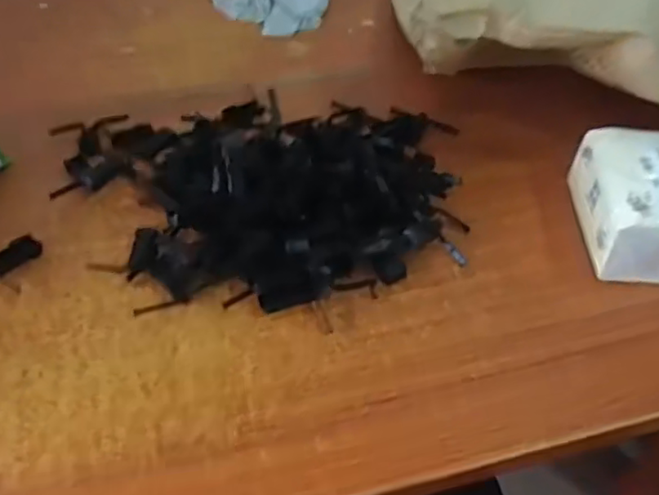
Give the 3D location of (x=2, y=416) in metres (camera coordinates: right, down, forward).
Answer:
(-0.235, 0.121, 0.443)

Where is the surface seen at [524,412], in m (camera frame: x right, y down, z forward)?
(0.150, 0.126, 0.474)

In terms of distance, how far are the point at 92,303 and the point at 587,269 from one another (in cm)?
43.5

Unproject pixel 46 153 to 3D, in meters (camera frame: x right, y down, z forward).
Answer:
(-0.294, -0.098, 0.636)

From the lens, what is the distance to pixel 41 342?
1.585 feet

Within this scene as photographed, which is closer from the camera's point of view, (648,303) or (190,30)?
(648,303)

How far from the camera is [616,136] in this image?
0.566 metres

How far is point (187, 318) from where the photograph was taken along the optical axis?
0.506 meters

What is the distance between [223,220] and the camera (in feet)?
1.743

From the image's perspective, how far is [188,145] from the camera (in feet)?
2.039

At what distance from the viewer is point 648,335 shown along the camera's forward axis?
0.524m

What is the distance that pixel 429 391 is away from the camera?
0.474 meters

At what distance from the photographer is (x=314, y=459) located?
1.419ft

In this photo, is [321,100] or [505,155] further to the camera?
[321,100]

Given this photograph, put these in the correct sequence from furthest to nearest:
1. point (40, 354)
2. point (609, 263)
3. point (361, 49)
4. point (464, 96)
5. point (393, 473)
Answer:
point (361, 49) > point (464, 96) > point (609, 263) > point (40, 354) > point (393, 473)

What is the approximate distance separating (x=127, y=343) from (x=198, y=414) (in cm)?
8.7

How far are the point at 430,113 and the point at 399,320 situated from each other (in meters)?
0.287

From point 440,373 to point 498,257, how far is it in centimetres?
13.8

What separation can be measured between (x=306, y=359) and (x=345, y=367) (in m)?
0.031

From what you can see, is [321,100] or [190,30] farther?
[190,30]

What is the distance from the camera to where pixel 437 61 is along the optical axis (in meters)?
0.623

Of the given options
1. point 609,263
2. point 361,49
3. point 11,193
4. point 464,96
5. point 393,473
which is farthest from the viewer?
point 361,49

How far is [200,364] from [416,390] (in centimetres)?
16.8
